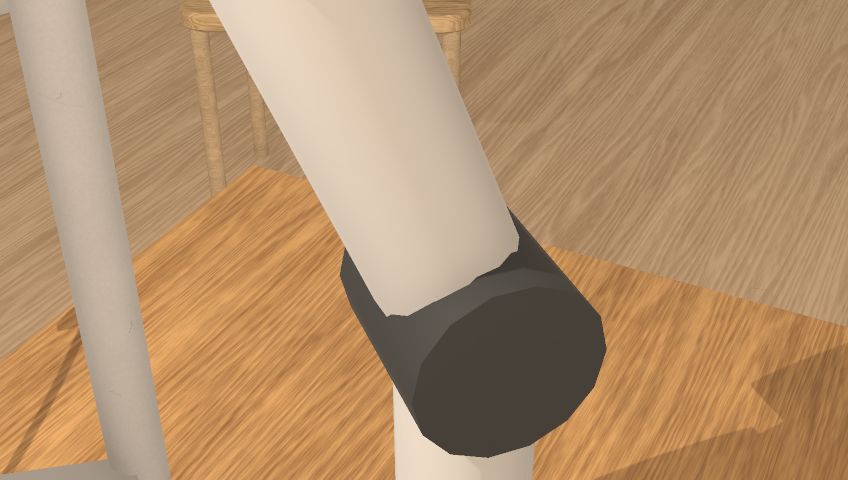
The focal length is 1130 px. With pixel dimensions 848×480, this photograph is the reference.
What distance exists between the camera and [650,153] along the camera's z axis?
2.258 metres

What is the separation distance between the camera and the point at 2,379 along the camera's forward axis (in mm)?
720

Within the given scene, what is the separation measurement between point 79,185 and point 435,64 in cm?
14.7

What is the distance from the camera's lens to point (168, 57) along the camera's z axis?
2650 millimetres

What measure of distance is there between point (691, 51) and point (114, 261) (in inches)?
99.75

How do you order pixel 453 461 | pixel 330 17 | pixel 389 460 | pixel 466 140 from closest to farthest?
pixel 330 17 < pixel 466 140 < pixel 453 461 < pixel 389 460

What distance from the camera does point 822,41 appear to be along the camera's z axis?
2707 mm

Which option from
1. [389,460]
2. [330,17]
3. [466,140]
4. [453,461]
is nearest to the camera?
[330,17]

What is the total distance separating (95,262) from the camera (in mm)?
267

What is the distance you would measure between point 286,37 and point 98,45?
8.252 ft

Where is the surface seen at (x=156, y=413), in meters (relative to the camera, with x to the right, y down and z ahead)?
(-0.071, 0.046, 0.302)

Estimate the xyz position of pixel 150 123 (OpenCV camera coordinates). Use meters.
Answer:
(-0.573, -0.244, 2.376)

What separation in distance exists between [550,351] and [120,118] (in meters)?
2.108

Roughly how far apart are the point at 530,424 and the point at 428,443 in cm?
4.6

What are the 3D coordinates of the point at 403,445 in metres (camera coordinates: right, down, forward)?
(-0.009, 0.087, 0.479)

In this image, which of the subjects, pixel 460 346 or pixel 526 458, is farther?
pixel 526 458

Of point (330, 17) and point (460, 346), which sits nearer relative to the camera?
point (330, 17)

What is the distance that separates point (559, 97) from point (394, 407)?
204.2 cm

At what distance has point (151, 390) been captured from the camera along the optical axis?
0.975 ft

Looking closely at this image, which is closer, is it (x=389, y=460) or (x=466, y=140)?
(x=466, y=140)

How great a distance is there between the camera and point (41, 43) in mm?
236

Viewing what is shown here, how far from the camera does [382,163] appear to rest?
0.370 m

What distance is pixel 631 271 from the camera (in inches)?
32.09
